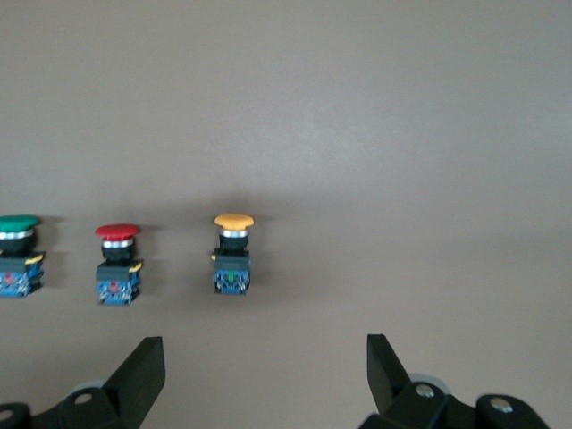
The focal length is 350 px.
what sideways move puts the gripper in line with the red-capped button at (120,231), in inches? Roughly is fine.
6 inches left.

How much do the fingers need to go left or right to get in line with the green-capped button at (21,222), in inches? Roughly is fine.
10 inches left.

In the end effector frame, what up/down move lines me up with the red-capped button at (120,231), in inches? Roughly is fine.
1 inch up.

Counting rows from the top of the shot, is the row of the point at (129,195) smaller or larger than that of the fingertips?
The row number is smaller for the point at (129,195).

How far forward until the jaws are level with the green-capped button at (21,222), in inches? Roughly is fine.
Approx. 7 inches.

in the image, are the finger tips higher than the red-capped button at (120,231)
No.

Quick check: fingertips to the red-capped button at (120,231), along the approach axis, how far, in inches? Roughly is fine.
Approx. 7 inches.

